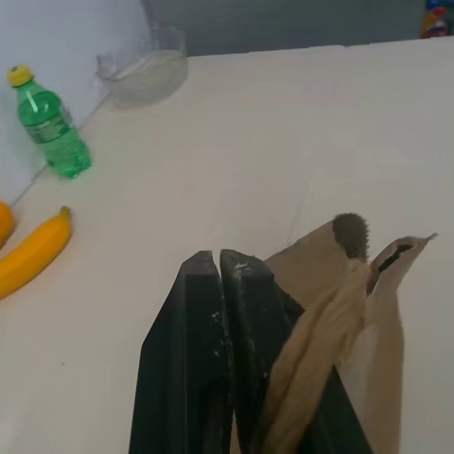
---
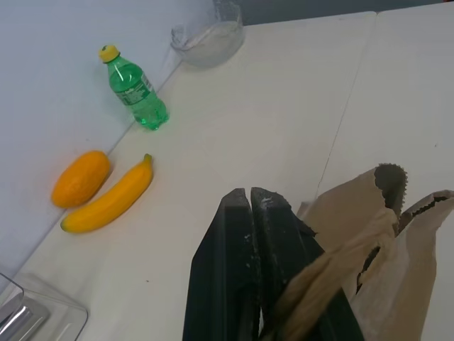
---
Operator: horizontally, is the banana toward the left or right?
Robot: left
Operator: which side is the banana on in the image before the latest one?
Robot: left
